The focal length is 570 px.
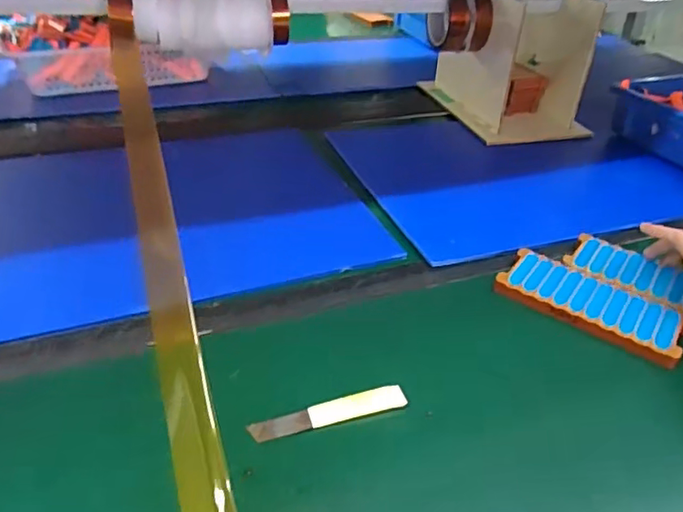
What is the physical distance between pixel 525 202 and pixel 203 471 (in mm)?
846

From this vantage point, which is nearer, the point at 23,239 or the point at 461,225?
the point at 23,239

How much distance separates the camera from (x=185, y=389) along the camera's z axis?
335 millimetres

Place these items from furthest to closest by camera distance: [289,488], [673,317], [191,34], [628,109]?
[628,109] > [191,34] > [673,317] > [289,488]

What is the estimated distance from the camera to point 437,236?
1069mm

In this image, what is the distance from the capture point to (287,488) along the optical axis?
15.01 inches

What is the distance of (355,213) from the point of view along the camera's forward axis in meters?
0.701

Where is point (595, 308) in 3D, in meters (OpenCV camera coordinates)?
(0.248, 0.052, 0.544)

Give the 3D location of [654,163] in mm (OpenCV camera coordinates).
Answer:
(495, -146, 878)

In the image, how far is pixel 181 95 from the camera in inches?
43.29

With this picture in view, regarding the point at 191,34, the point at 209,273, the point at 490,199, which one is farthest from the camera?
the point at 490,199

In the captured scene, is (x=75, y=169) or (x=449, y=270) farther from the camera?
(x=75, y=169)

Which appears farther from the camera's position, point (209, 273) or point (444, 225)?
point (444, 225)

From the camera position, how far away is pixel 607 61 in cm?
131.5

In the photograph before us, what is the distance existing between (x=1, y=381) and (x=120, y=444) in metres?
0.122

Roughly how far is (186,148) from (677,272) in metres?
0.629

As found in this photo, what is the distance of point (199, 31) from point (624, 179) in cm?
70.2

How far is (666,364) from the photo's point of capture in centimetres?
50.3

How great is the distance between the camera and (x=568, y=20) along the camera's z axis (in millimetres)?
958

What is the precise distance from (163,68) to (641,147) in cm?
85.1

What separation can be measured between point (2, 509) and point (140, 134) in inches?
12.73

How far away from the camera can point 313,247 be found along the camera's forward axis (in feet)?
2.141

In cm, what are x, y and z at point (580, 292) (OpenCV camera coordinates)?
(24.1, 3.7, 56.2)
